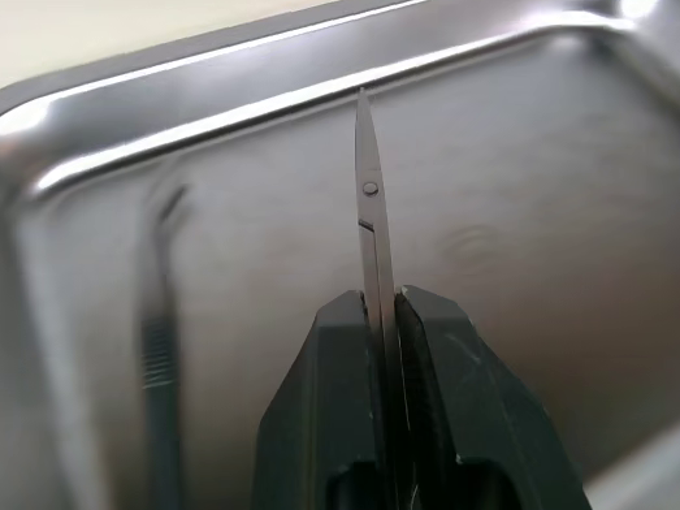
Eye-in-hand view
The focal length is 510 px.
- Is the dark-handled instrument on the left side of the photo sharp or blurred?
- Blurred and out of focus.
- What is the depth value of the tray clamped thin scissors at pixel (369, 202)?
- about 4 inches
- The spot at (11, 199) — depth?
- about 6 inches
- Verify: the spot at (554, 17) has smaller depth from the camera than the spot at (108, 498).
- no
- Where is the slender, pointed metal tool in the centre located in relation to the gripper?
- It is held between the two dark jaws of the gripper.
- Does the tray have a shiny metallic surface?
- Yes, it does.
